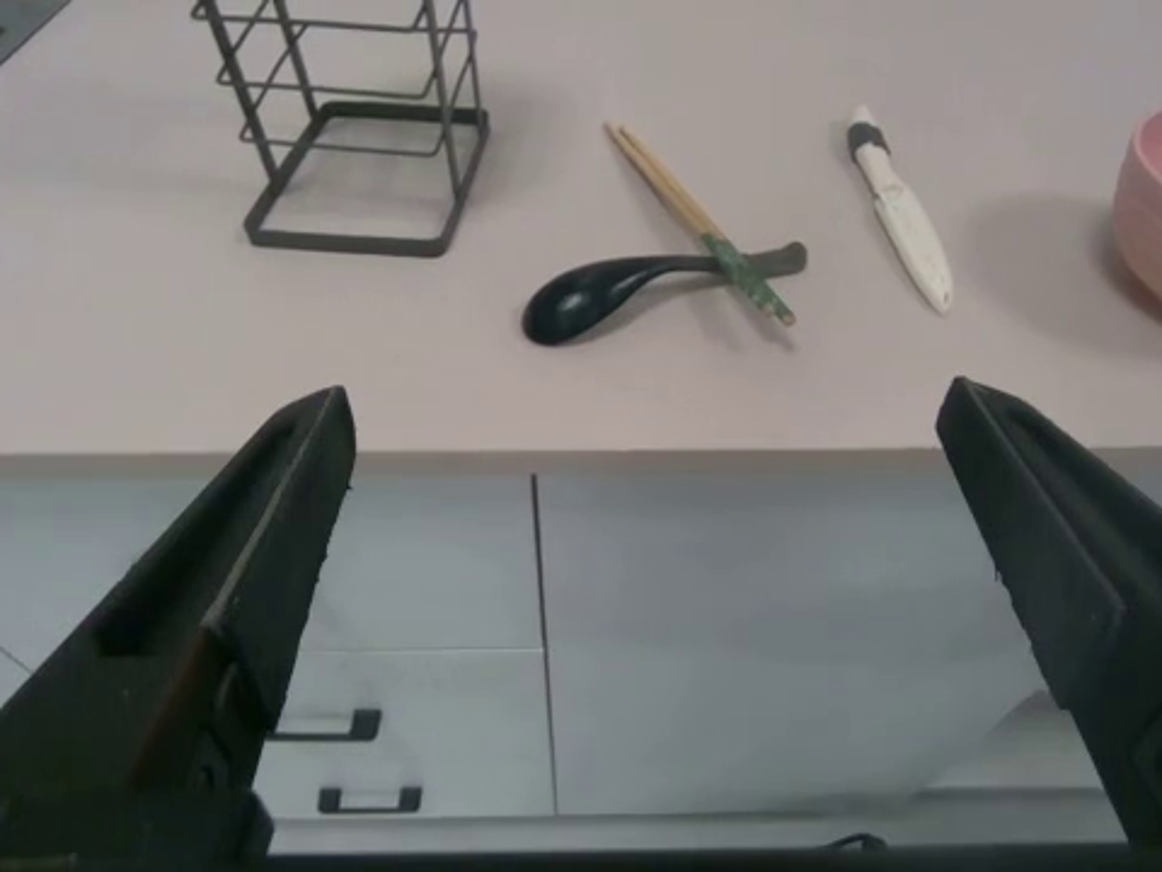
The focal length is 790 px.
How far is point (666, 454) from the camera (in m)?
0.362
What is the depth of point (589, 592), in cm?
49.4
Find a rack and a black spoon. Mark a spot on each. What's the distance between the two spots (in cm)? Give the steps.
Rack: at (323, 100), depth: about 55.4 cm
Black spoon: at (591, 289), depth: about 39.5 cm
Difference in the image plane: about 25.0 cm
Depth difference = 55.4 - 39.5 = 15.9 cm
Straight-line distance = sqrt(difference in the image plane^2 + depth difference^2) = sqrt(25.0^2 + 15.9^2) = 29.6 cm
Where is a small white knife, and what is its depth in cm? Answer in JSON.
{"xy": [899, 209], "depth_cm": 47.4}
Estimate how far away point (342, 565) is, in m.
0.465
